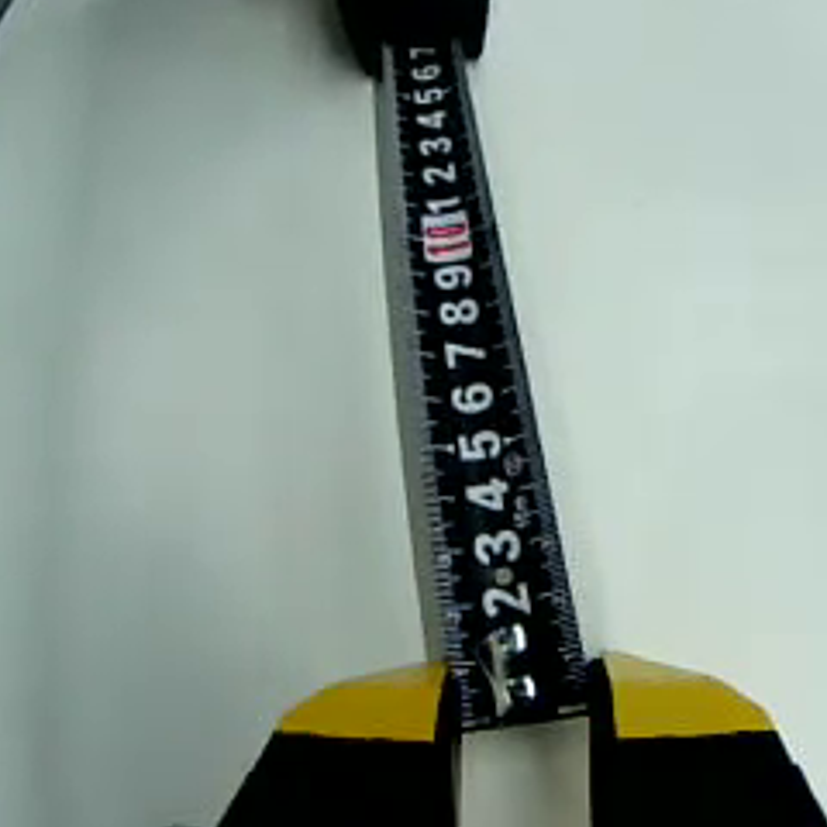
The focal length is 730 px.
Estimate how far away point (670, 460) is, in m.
0.148
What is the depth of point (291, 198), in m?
0.189
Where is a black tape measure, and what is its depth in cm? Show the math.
Pixel: (480, 460)
Edges: (410, 397), (525, 373)
Size in the image = √((525 - 410)² + (397 - 373)²) = 117 px
Actual size ≈ 2.3 cm
Depth = focal length × actual size / size in the image = 730 × 2.3 / 117 = 14.4 cm
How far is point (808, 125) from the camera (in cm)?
19.7
